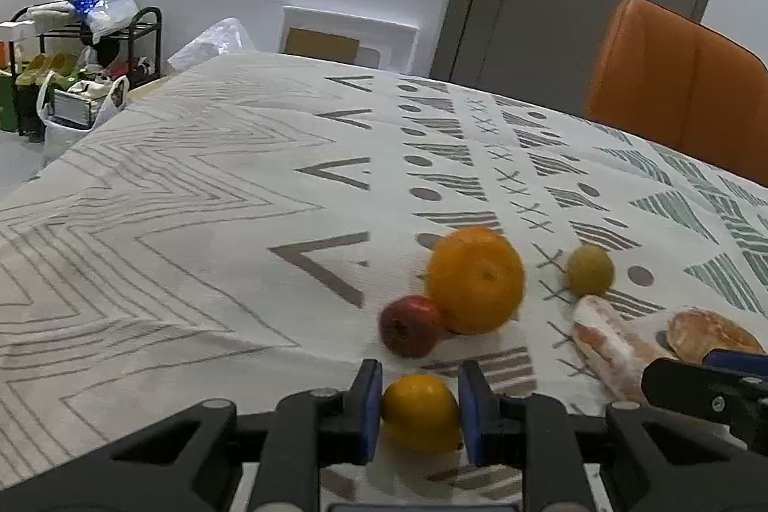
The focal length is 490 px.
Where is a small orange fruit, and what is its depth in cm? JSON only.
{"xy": [477, 277], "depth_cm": 18.7}
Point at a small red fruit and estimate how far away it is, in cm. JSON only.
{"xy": [411, 322], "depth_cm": 17.8}
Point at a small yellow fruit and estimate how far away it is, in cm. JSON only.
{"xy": [590, 269], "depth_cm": 23.1}
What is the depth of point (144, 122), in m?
0.28
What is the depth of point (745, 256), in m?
0.33
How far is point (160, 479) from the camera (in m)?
0.06
